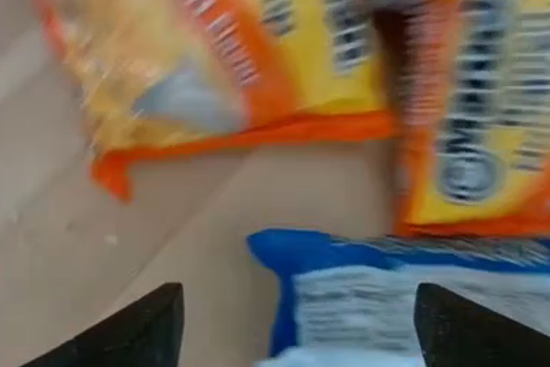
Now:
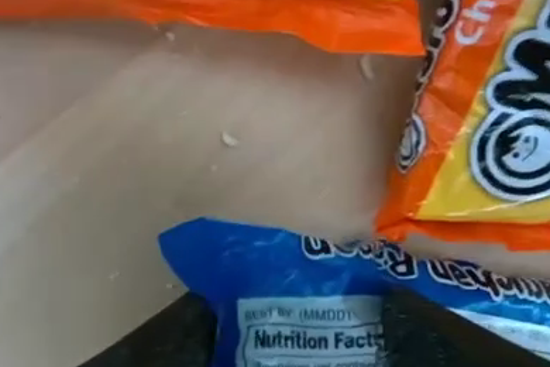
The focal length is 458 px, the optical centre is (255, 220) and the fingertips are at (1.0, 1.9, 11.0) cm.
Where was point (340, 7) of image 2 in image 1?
[347, 120]
